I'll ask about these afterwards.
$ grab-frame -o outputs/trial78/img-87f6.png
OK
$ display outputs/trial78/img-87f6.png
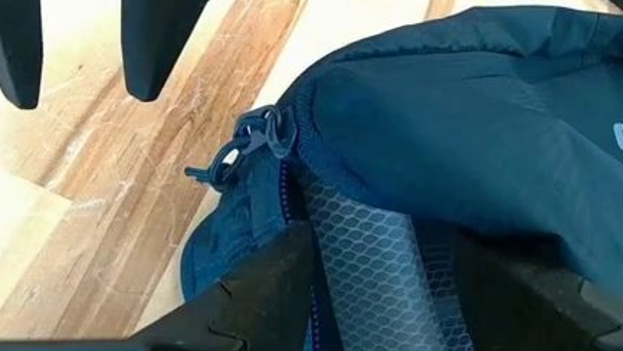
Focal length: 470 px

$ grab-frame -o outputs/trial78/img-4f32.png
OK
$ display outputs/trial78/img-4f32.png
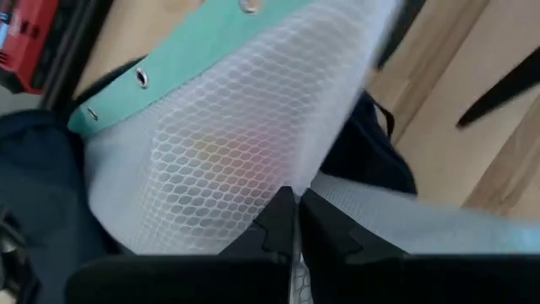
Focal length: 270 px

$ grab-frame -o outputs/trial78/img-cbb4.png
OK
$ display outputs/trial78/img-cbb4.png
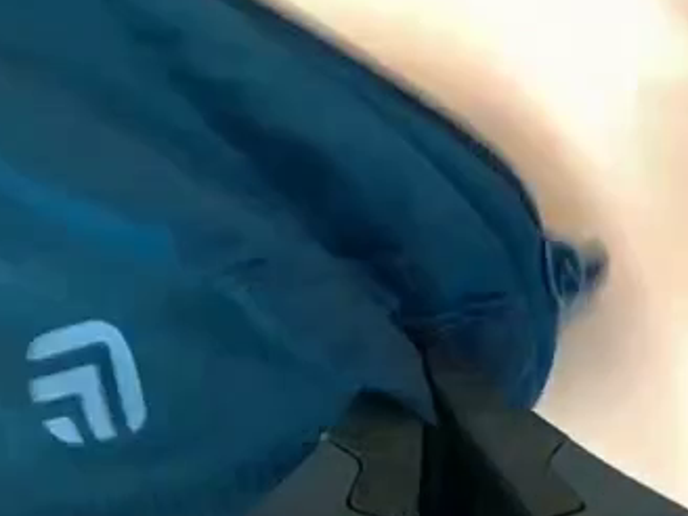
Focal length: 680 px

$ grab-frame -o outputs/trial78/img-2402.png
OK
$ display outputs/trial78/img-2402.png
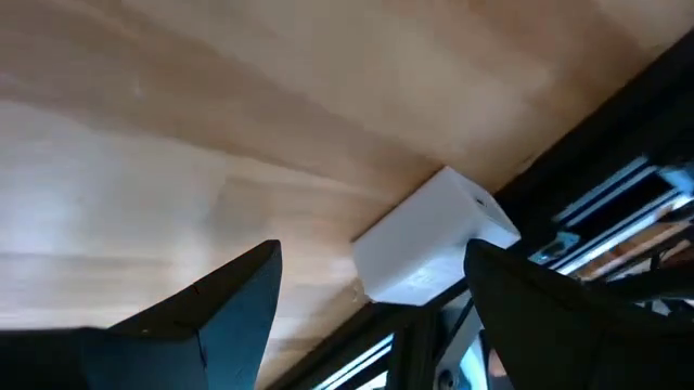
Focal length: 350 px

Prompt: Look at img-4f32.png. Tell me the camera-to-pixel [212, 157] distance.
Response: Around 4.4 inches

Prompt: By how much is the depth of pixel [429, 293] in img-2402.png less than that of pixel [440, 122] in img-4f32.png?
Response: 4.2 inches

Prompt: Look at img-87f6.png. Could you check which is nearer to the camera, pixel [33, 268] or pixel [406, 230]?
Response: Pixel [406, 230]

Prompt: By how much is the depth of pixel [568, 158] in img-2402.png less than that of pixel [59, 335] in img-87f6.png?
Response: 2.2 inches

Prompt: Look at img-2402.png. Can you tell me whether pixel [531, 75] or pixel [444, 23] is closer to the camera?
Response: Pixel [444, 23]

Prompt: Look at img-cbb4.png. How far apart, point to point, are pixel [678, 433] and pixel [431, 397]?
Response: Around 3.9 inches

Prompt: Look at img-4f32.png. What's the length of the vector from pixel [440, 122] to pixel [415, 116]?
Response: Around 0.8 inches

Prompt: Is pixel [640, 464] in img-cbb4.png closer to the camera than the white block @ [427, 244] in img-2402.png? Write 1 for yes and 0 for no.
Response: 0

